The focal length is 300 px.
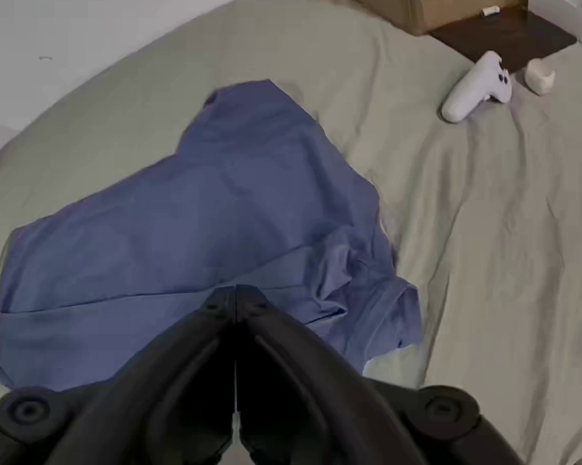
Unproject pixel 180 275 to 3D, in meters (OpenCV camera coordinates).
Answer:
(-0.118, 0.050, 0.310)

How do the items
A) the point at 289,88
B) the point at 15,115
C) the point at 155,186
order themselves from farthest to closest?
1. the point at 15,115
2. the point at 289,88
3. the point at 155,186

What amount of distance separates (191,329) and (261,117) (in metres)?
0.349

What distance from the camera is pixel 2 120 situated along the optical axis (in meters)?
0.738

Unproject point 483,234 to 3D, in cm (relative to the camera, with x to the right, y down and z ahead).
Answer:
(18.2, 1.1, 25.1)

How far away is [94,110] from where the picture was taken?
0.604 metres

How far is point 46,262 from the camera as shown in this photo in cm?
37.7

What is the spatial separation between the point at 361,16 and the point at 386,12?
0.172 feet

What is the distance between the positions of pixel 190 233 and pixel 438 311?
0.881ft

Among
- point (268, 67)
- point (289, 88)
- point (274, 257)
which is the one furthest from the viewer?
point (268, 67)

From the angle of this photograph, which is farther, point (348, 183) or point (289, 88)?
point (289, 88)

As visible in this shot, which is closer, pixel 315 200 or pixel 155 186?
pixel 315 200

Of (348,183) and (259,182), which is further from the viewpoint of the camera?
(259,182)

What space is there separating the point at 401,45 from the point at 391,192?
282 mm

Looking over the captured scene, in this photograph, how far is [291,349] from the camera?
0.077 metres

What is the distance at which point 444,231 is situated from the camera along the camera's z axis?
10.39 inches

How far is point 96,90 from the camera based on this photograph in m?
0.677

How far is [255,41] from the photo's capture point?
523 mm

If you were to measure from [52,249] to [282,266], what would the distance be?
39.5 centimetres

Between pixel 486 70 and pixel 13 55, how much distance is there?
1289 millimetres

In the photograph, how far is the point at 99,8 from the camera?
0.590m

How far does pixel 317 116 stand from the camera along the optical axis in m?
0.374

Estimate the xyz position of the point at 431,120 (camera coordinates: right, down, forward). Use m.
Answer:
(0.175, -0.125, 0.323)
